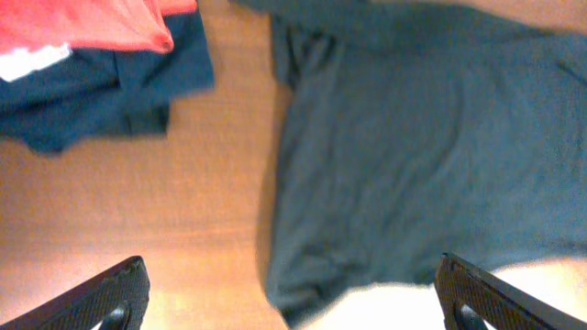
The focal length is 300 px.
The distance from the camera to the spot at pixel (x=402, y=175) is 44.1 centimeters.
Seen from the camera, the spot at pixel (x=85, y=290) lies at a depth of 7.0 centimeters.
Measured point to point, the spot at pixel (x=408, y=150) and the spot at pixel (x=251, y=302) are 31.2 centimeters apart.
